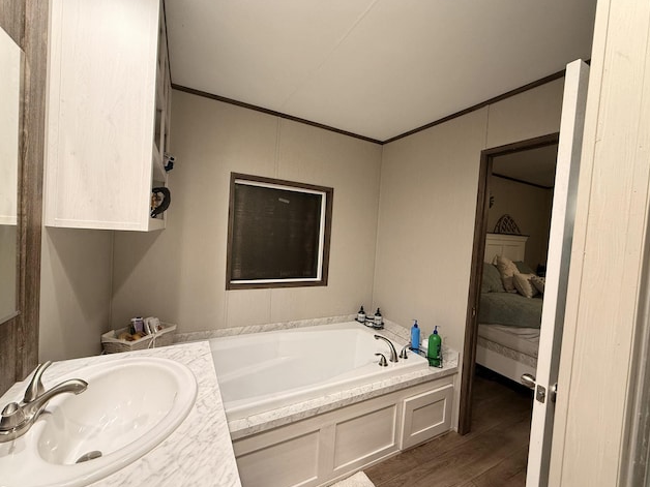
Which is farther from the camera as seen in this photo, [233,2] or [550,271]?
[233,2]

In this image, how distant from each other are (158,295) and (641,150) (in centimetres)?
247

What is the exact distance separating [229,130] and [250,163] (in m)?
0.30

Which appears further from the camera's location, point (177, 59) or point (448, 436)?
point (448, 436)

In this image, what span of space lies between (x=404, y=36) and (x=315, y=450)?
2.29 meters

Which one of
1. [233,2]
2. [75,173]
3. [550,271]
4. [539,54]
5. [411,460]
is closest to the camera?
[550,271]

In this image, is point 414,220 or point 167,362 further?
point 414,220

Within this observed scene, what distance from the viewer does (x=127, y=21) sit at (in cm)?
105

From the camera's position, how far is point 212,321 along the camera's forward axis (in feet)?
7.33

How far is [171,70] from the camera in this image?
182 cm

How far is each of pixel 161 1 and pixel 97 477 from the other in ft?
5.51

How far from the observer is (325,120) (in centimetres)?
249

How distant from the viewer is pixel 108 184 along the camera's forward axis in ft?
3.50

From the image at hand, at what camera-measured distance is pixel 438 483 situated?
5.53 ft

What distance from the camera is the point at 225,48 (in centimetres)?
157

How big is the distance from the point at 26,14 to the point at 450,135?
2426 mm

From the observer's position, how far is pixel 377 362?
2224 mm

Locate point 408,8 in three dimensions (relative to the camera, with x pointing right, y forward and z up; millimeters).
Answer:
(379, 1246, 1069)

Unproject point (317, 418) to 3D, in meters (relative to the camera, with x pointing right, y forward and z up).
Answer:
(-0.04, 1.54, -0.98)

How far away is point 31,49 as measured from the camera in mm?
866

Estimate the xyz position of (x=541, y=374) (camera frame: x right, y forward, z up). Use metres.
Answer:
(0.65, 0.83, -0.39)

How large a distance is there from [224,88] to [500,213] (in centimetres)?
414

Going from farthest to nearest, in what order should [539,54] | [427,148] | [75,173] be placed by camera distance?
1. [427,148]
2. [539,54]
3. [75,173]
